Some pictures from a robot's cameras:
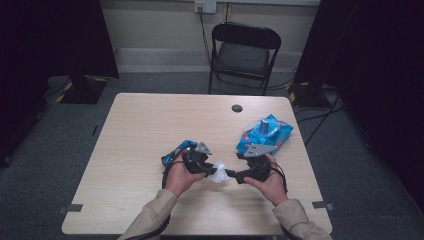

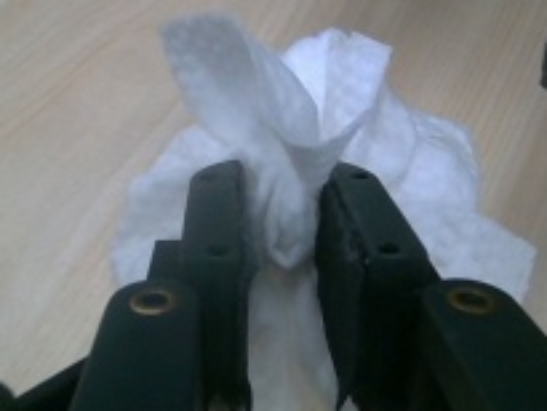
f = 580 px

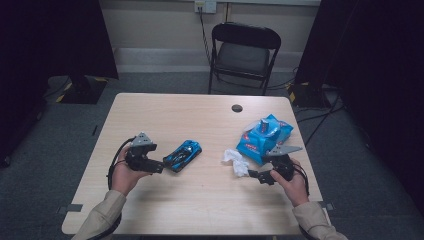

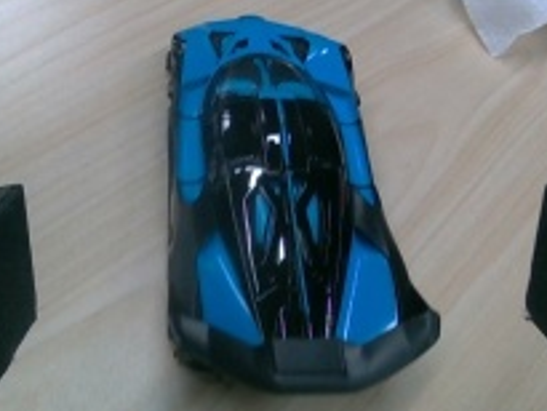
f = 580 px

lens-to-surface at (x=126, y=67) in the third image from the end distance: 16.3cm
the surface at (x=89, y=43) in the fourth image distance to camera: 22.7cm
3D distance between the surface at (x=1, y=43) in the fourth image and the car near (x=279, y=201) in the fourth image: 13.8cm
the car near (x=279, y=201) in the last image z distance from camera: 16.3cm
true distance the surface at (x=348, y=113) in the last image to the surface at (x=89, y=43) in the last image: 11.0cm
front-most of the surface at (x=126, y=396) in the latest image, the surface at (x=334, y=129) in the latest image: the surface at (x=126, y=396) in the latest image
